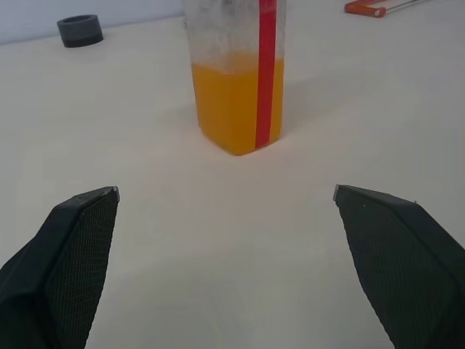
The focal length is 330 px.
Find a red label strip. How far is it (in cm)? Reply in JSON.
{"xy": [268, 40], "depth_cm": 17.5}
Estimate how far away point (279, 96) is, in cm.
20.1
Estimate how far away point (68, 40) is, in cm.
50.1
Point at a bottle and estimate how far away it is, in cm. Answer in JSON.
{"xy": [234, 6], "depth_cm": 16.2}
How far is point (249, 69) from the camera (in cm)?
18.0
